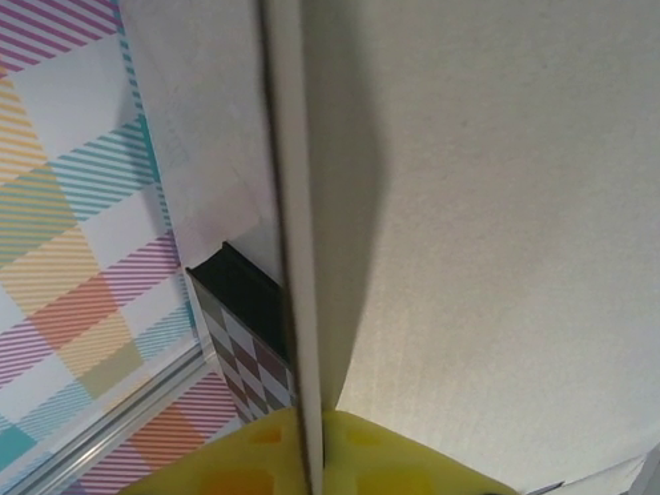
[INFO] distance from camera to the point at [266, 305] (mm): 410
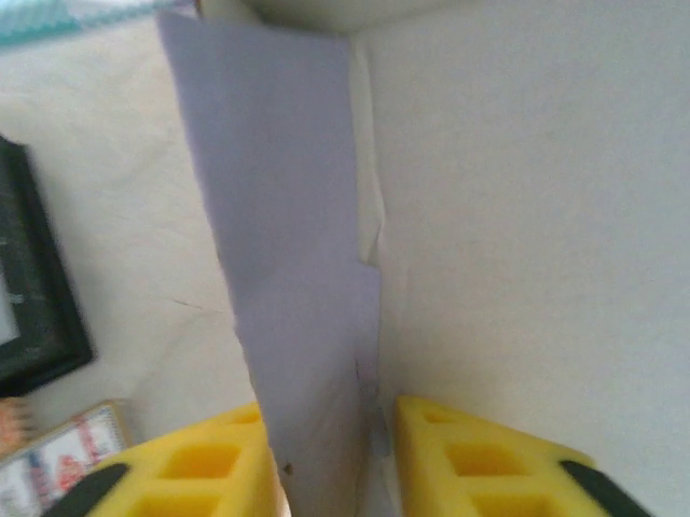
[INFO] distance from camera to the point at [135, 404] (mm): 251
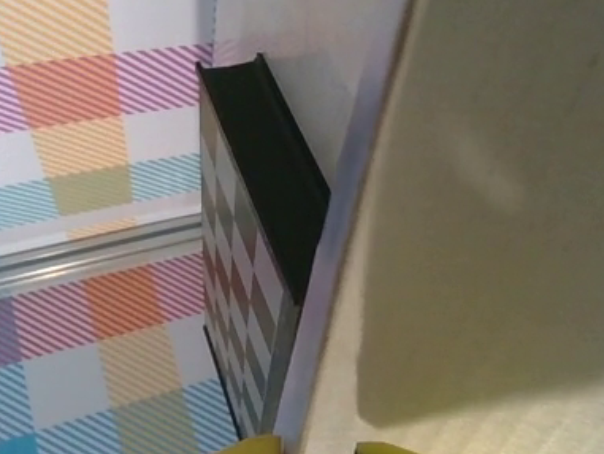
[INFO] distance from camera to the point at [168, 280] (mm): 836
